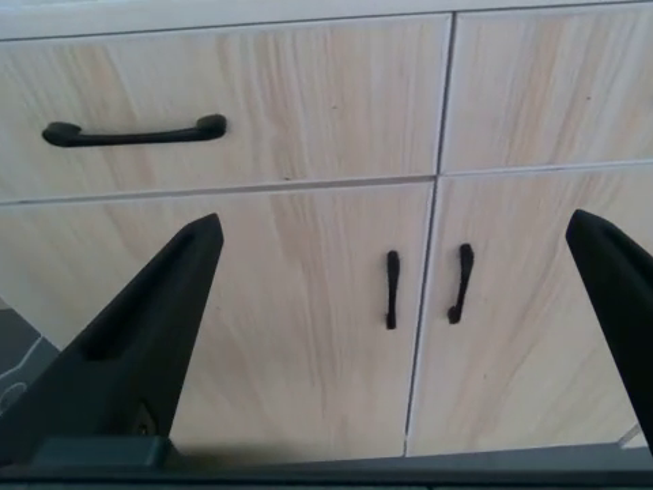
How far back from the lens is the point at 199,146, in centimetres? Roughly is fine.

roughly 35 centimetres

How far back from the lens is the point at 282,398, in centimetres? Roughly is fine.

roughly 74 centimetres

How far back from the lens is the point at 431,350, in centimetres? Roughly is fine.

roughly 62 centimetres

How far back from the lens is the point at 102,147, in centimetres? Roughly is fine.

roughly 35 centimetres

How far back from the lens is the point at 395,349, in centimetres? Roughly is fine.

roughly 61 centimetres

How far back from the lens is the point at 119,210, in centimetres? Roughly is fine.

roughly 40 centimetres

